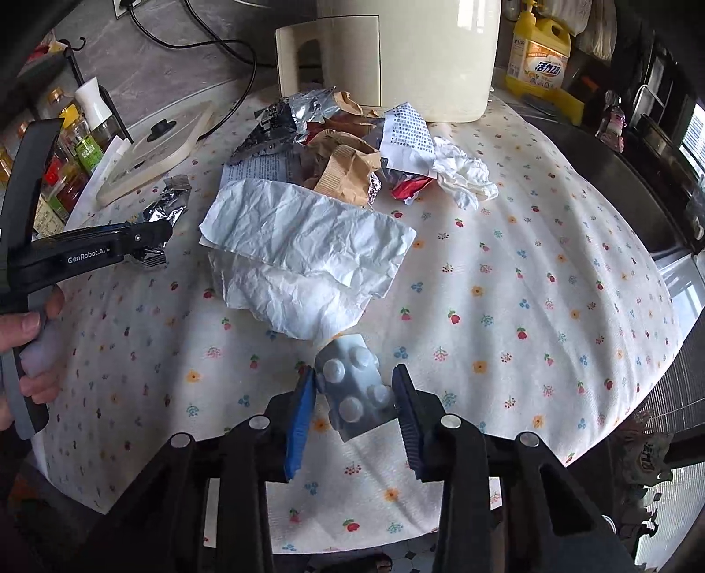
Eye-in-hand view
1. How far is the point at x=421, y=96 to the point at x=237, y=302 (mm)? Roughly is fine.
267 mm
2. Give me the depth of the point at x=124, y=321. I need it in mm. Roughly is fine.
160 mm
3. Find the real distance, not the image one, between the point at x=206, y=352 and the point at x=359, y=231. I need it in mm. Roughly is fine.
110 mm
